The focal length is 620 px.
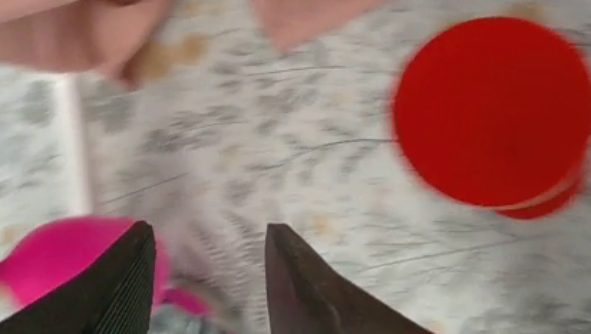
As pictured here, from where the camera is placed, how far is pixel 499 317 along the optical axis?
0.421 metres

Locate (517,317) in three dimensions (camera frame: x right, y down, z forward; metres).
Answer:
(0.139, 0.096, 0.417)

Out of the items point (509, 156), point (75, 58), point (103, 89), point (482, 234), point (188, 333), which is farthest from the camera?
point (103, 89)

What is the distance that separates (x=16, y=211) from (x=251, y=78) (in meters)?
0.287

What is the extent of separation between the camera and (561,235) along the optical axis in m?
0.412

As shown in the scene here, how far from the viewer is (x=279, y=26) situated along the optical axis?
0.484 m

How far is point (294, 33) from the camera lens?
1.566ft

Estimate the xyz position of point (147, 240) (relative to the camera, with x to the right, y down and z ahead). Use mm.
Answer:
(-30, 15, 121)

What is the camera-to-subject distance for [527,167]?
268 millimetres

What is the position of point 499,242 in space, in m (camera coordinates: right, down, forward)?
(0.131, 0.049, 0.426)

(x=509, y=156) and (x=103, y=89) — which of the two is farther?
(x=103, y=89)

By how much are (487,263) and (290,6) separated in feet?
0.763

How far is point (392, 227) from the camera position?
1.487 feet

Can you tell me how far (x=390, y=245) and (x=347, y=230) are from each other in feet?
0.108

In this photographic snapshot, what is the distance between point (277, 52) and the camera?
0.502 m

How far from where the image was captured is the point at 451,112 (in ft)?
0.926

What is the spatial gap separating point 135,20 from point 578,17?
0.328 metres

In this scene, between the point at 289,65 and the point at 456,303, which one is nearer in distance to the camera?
the point at 456,303

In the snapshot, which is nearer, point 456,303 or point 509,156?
point 509,156

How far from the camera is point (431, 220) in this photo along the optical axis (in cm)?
44.3

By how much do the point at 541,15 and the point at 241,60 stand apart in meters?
0.223

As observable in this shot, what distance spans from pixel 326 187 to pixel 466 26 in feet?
0.703

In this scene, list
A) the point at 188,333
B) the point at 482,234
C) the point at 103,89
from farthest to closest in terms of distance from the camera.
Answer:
1. the point at 103,89
2. the point at 188,333
3. the point at 482,234
